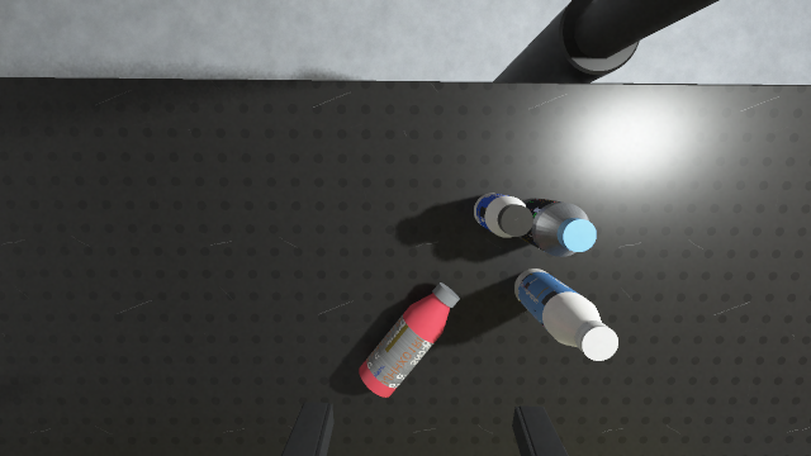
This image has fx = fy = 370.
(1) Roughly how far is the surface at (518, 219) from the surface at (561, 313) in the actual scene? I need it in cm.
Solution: 9.4
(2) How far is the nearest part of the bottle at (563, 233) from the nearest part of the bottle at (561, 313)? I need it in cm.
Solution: 3.2
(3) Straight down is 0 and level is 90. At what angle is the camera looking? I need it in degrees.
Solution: 8
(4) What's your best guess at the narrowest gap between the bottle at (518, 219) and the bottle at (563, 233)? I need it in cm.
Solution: 0.5
